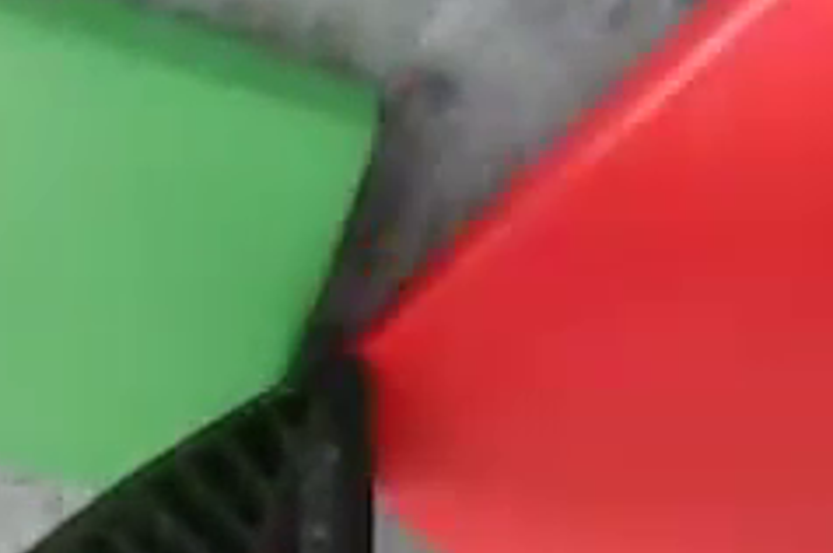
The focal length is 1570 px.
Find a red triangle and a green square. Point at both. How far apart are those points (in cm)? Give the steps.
Red triangle: pixel (733, 341), depth ≈ 11.5 cm
Green square: pixel (71, 215), depth ≈ 11.1 cm
Gap across the image ≈ 4.8 cm
Depth gap = 11.5 − 11.1 = 0.4 cm
Distance = √(gap across the image² + depth gap²) = √(4.8² + 0.4²) = 4.8 cm
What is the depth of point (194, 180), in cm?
11.0
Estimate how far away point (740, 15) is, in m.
0.105
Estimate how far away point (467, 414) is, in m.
0.119
